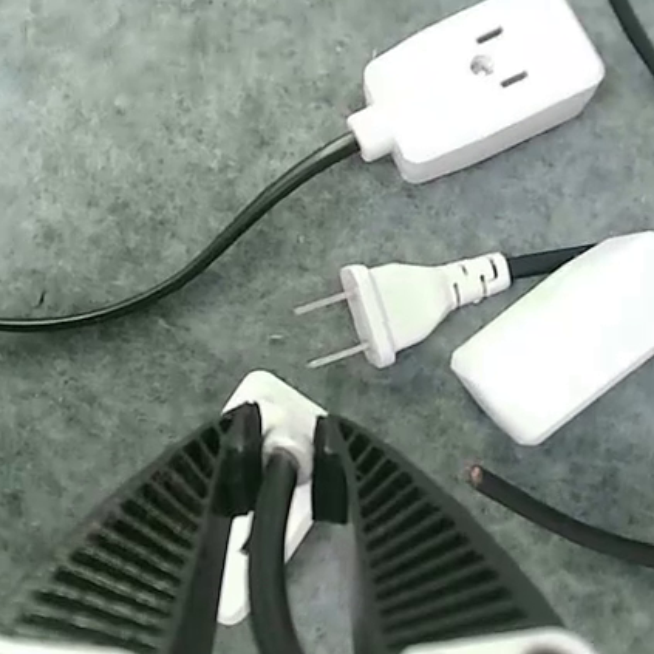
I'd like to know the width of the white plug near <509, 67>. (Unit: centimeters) 3.3 cm
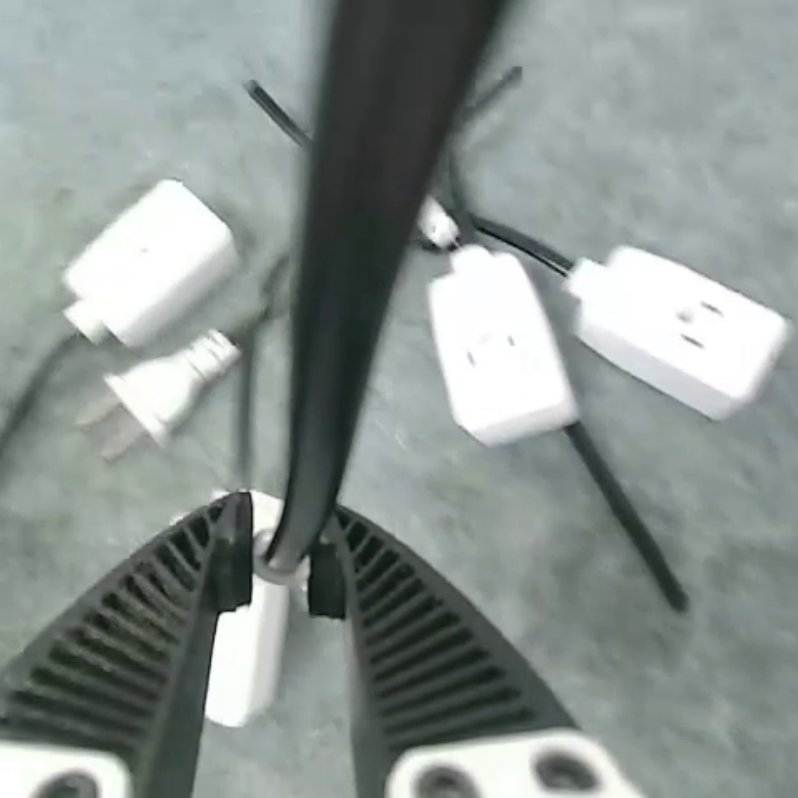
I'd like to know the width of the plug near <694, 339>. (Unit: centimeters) 3.3 cm
